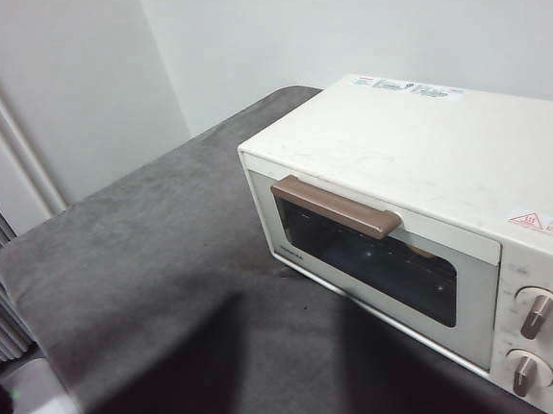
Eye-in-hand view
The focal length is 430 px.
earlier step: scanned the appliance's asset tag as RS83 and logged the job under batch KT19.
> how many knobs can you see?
two knobs
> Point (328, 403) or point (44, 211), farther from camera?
Point (44, 211).
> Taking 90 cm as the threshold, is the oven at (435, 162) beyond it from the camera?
No.
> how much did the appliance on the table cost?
i can't tell its price from the photo.
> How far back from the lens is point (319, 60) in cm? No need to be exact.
About 100 cm.
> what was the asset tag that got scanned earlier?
it was RS83
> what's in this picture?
a white toaster oven with a brown handle sits on a dark grey surface near a plain white wall, with dark blurry shapes at the bottom edge.
